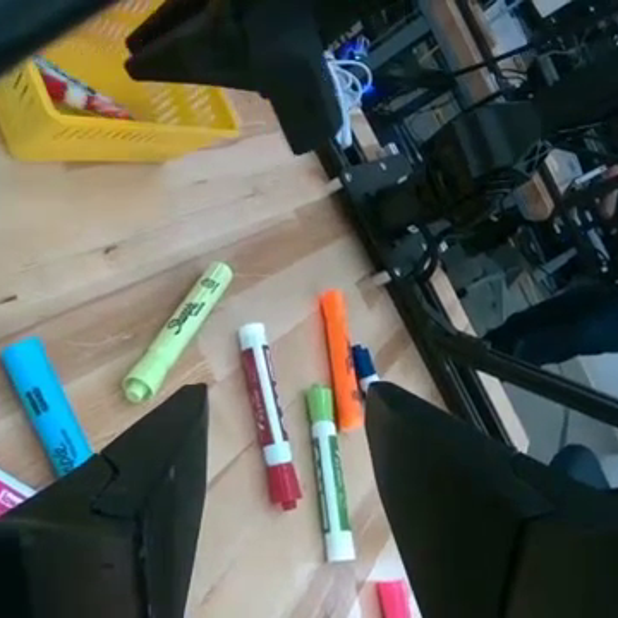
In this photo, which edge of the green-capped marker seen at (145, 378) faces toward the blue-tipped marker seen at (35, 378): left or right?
left
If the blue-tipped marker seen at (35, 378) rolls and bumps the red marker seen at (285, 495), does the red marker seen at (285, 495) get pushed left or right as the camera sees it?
right
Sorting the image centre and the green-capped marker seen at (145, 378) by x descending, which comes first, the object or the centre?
the centre
